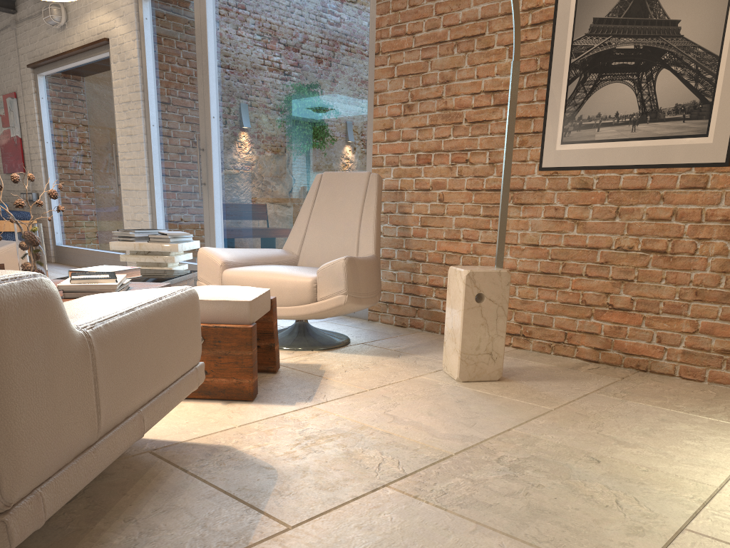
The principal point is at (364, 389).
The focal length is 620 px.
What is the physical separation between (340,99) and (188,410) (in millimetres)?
2909

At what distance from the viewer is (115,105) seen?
6.22 m

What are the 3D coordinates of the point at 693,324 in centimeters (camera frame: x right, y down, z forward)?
(157, -31, 298)

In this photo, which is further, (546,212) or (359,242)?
(359,242)

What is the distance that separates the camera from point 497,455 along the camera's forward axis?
2.04 m

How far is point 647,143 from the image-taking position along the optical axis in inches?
116

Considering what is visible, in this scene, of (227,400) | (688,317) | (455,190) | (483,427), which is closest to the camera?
(483,427)

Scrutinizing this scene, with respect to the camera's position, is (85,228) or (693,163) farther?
(85,228)

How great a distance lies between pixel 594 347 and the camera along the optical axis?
3331mm

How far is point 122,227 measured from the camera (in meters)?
6.80

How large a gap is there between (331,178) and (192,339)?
2.36m

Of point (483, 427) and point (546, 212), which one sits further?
point (546, 212)

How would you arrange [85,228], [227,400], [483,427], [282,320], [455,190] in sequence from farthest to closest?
[85,228], [282,320], [455,190], [227,400], [483,427]

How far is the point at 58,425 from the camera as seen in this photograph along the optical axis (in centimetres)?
116

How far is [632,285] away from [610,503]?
1.78 m

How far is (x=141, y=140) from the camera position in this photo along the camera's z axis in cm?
602

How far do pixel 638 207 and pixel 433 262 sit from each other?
127 centimetres

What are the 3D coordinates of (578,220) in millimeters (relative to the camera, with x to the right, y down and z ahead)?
(1121, -887, 3262)

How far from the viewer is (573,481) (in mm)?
1857

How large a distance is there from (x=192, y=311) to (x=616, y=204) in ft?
7.45

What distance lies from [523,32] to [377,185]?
112 centimetres

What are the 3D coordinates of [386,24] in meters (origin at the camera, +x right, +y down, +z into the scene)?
(0.13, -2.26, 3.85)

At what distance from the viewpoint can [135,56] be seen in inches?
229
